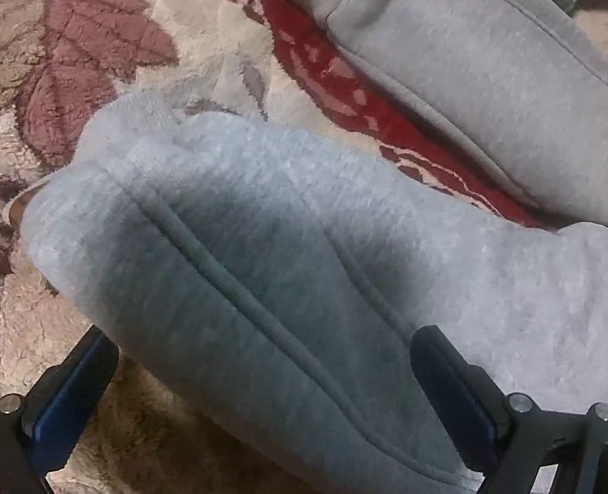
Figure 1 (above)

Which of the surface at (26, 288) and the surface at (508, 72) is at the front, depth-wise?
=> the surface at (26, 288)
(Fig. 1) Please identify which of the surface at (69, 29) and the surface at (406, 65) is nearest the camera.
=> the surface at (69, 29)
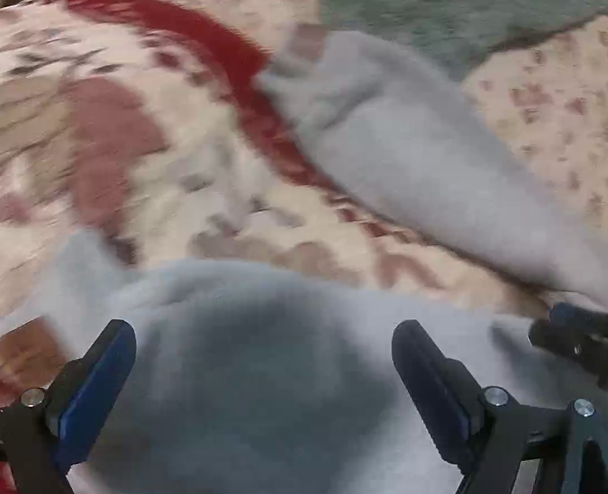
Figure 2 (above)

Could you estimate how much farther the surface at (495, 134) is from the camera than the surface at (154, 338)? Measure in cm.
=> 23 centimetres
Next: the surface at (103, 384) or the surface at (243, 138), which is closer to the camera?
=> the surface at (103, 384)
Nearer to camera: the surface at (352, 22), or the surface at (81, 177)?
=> the surface at (81, 177)
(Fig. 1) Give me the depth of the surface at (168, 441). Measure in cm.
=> 10 centimetres
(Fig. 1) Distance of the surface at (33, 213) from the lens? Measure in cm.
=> 6 centimetres
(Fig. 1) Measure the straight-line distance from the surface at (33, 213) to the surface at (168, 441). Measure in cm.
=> 9 centimetres
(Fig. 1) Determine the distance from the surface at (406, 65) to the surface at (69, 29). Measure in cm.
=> 25 centimetres
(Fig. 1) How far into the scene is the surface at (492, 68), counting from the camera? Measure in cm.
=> 23 centimetres
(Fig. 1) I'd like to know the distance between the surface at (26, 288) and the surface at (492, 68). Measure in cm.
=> 35 centimetres
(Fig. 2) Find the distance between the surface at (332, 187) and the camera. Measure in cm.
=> 38 centimetres
